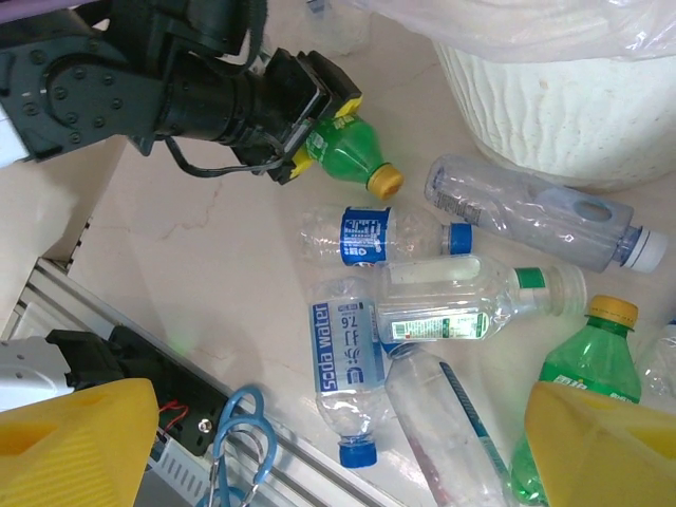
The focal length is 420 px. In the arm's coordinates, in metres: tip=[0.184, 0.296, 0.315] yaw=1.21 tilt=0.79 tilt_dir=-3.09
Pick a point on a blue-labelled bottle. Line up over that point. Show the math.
Blue-labelled bottle: pixel (345, 343)
Where the gripper would land: (469, 368)
Offset right in the image ≈ -0.094 m
Offset up in the image ≈ 0.020 m
Image right, in the arm's axes = (cos(yaw), sin(yaw)) = (cos(1.21), sin(1.21)) = (0.353, 0.936)
Image up, in the arm's axes = (-sin(yaw), cos(yaw)) = (-0.936, 0.353)
Move = offset right × image right + offset up × image up = -0.094 × (0.353, 0.936) + 0.020 × (-0.936, 0.353) = (-0.052, -0.081) m
Goal = tip + move = (0.184, 0.296) + (-0.052, -0.081) = (0.132, 0.215) m
Length of the move = √((-0.052)² + (-0.081)²) = 0.096 m
Lined up to begin with (within 0.02 m)? 0.096 ≥ 0.02, so no
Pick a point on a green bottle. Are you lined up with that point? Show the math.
Green bottle: pixel (343, 143)
Where the gripper would land: (469, 368)
Offset right in the image ≈ -0.087 m
Offset up in the image ≈ 0.194 m
Image right, in the arm's axes = (cos(yaw), sin(yaw)) = (cos(1.21), sin(1.21)) = (0.353, 0.936)
Image up, in the arm's axes = (-sin(yaw), cos(yaw)) = (-0.936, 0.353)
Move = offset right × image right + offset up × image up = -0.087 × (0.353, 0.936) + 0.194 × (-0.936, 0.353) = (-0.212, -0.013) m
Goal = tip + move = (0.184, 0.296) + (-0.212, -0.013) = (-0.028, 0.283) m
Length of the move = √((-0.212)² + (-0.013)²) = 0.212 m
Lined up (within 0.02 m)? 0.212 ≥ 0.02, so no
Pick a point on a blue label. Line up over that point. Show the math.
Blue label: pixel (364, 226)
Where the gripper would land: (469, 368)
Offset right in the image ≈ -0.074 m
Offset up in the image ≈ 0.121 m
Image right, in the arm's axes = (cos(yaw), sin(yaw)) = (cos(1.21), sin(1.21)) = (0.353, 0.936)
Image up, in the arm's axes = (-sin(yaw), cos(yaw)) = (-0.936, 0.353)
Move = offset right × image right + offset up × image up = -0.074 × (0.353, 0.936) + 0.121 × (-0.936, 0.353) = (-0.139, -0.027) m
Goal = tip + move = (0.184, 0.296) + (-0.139, -0.027) = (0.045, 0.269) m
Length of the move = √((-0.139)² + (-0.027)²) = 0.142 m
Lined up to begin with (within 0.02 m)? 0.142 ≥ 0.02, so no
